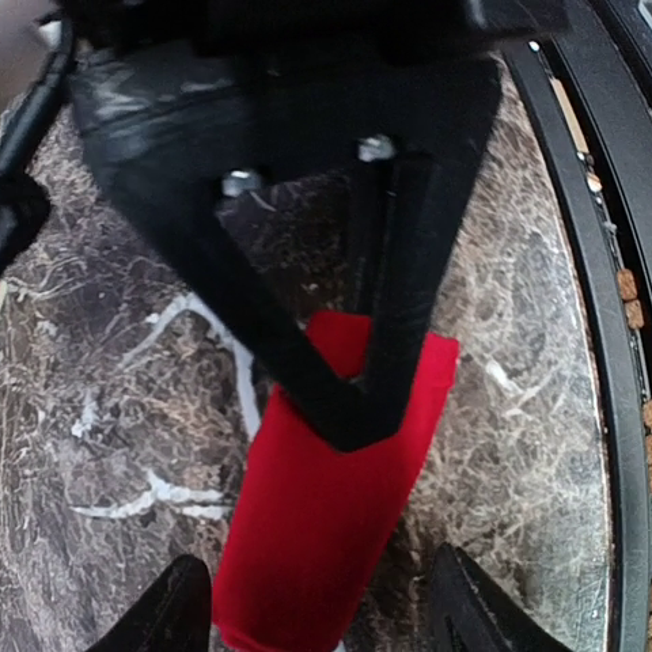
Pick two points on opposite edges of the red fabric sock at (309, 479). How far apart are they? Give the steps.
True size ≈ 3.8 cm
Opposite edges: (249, 455), (399, 516)
Size in the image = √((399 - 249)² + (516 - 455)²) = 162 px
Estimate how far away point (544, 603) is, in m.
0.10
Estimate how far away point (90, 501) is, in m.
0.15
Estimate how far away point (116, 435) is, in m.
0.15
